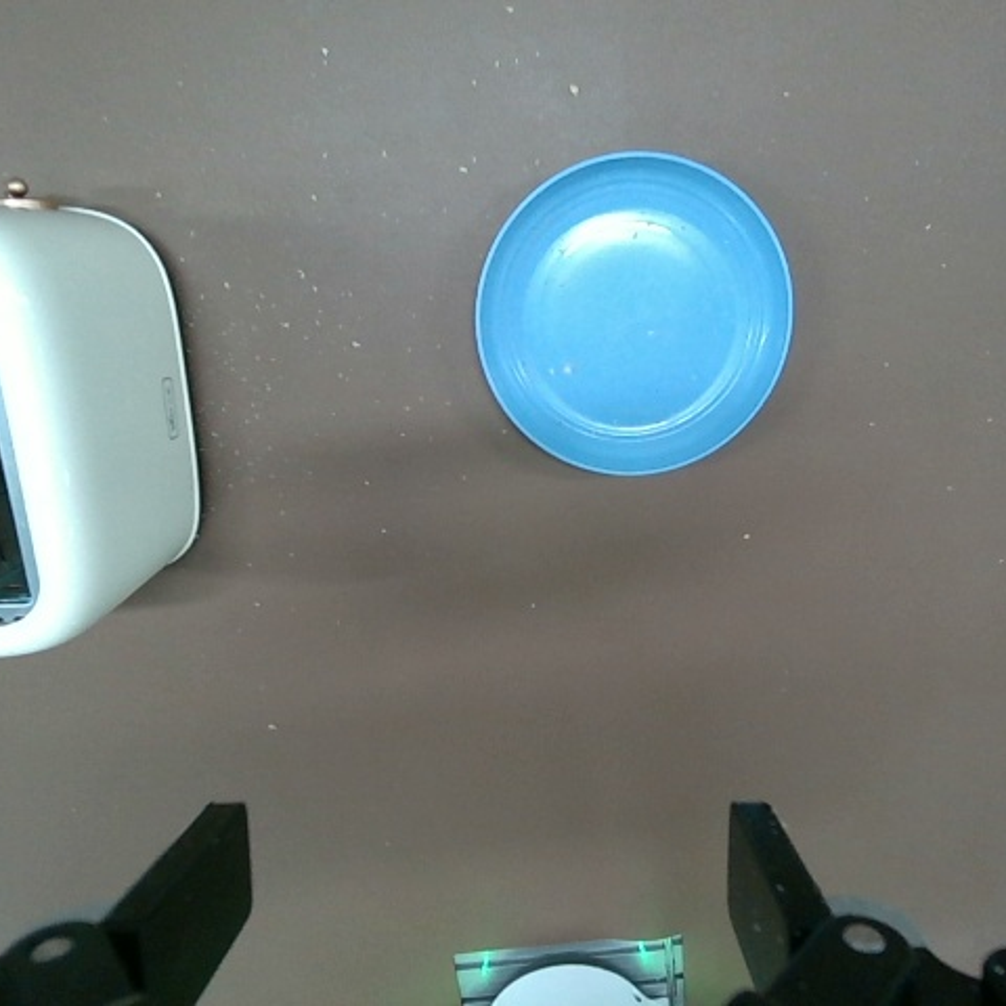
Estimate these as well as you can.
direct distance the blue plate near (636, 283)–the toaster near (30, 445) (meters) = 0.35
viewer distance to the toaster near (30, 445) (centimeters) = 38
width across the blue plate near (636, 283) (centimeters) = 20
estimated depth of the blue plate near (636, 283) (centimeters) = 52
